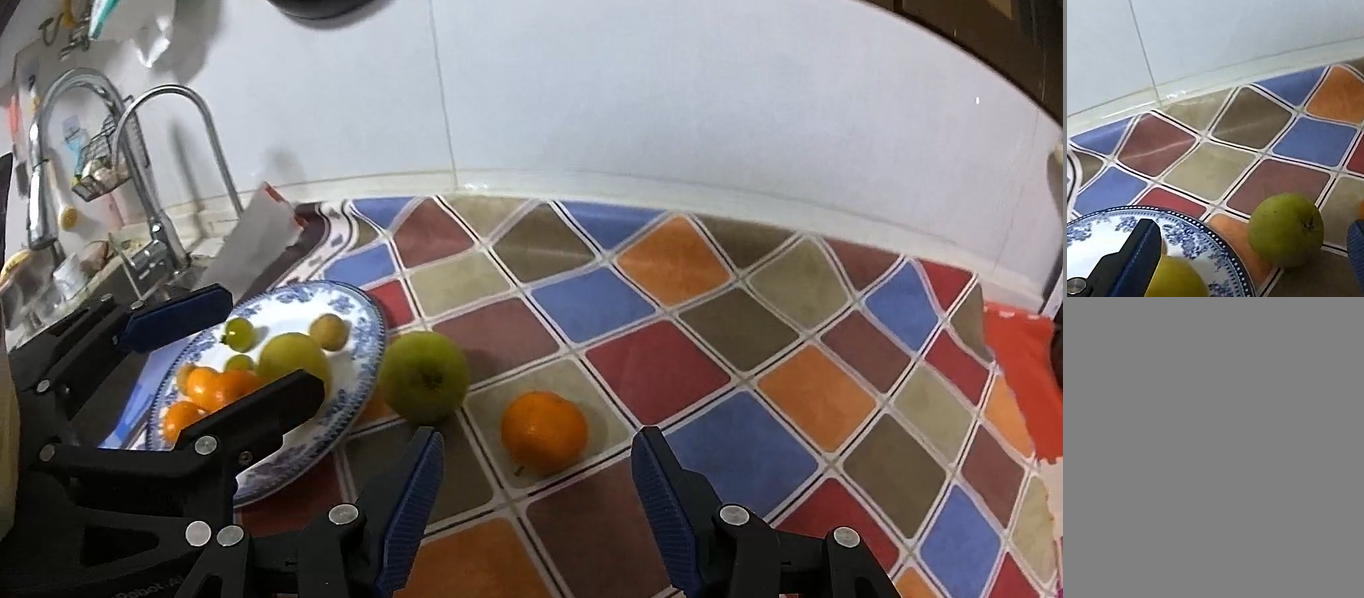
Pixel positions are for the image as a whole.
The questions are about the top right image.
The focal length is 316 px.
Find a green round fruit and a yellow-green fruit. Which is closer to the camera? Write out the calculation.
Green round fruit: at (1285, 236), depth ≈ 18.1 cm
Yellow-green fruit: at (1180, 295), depth ≈ 15.5 cm
Comparison: 15.5 < 18.1
Answer: yellow-green fruit
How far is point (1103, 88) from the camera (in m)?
0.32
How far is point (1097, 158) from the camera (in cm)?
32.3
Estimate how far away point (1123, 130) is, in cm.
31.7
